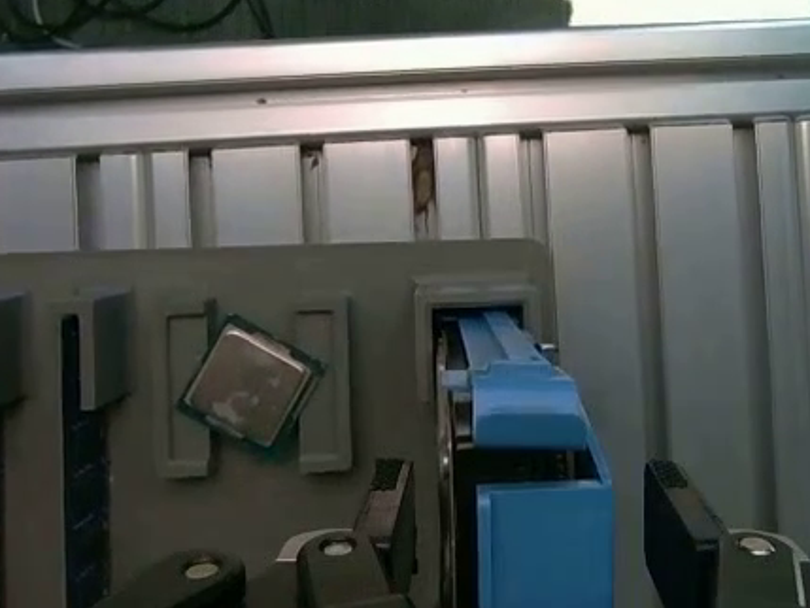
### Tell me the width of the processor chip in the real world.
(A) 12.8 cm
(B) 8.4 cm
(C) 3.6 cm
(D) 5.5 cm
(C)

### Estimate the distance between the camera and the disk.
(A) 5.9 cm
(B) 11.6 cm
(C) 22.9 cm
(B)

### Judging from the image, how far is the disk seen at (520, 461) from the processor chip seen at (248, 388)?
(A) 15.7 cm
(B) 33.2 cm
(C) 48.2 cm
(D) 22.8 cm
(A)

